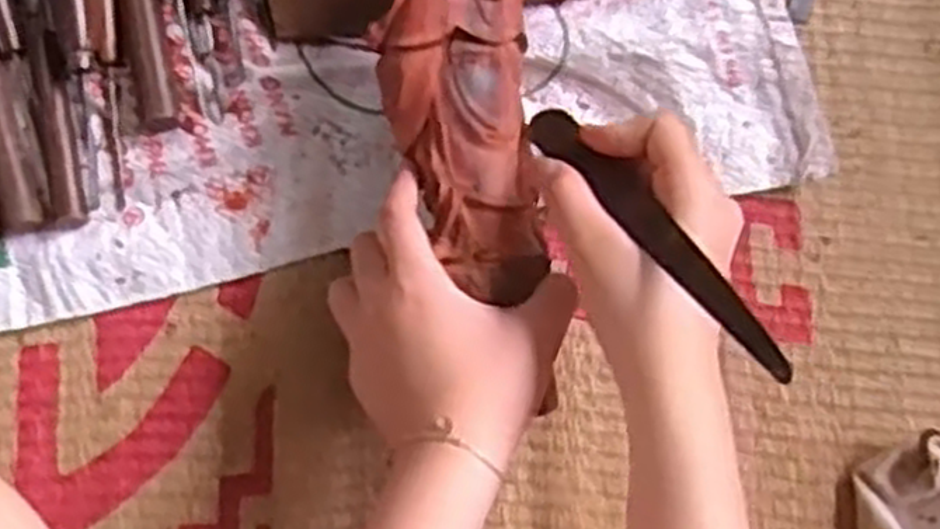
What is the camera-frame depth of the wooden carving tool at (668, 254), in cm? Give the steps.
Edges: (533, 115), (792, 368)
True size across the line of sight ≈ 14.9 cm
Size in the image = √((792 − 533)² + (368 − 115)²) = 362 px
Focal length ≈ 1080 px
Distance = focal length × true size ÷ size in the image = 1080 × 14.9 ÷ 362 = 44.5 cm
